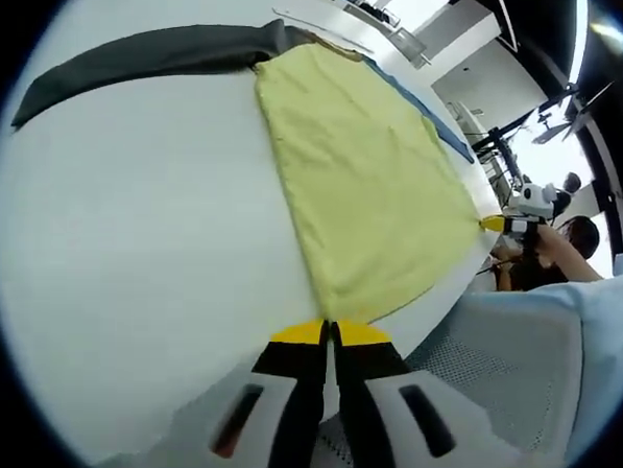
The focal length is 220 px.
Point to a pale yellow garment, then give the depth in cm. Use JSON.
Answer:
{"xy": [365, 181], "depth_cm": 18.5}

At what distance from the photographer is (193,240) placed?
103 millimetres

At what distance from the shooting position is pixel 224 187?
0.121 metres

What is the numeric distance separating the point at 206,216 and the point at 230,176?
3.1cm

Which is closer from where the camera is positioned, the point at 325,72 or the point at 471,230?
the point at 325,72

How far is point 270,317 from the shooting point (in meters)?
0.110

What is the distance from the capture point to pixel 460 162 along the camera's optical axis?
0.411 metres

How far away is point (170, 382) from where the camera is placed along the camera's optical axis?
7.1 centimetres

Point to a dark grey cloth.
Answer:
[139,53]

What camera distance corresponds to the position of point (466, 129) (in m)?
1.699

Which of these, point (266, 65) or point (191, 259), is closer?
point (191, 259)

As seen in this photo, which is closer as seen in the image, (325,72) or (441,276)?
(441,276)

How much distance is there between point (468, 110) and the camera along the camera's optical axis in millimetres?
1679

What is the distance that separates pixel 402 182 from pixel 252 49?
22.5 cm

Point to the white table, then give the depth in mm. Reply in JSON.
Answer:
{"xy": [139, 242], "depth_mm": 86}

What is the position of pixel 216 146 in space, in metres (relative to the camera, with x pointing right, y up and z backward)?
(-0.063, 0.056, -0.125)

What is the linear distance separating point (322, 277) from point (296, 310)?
0.027 metres

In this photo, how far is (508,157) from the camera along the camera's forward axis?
0.599 metres

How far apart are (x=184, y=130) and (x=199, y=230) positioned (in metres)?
0.072

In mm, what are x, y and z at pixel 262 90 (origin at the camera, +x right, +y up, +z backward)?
(-45, 125, -160)
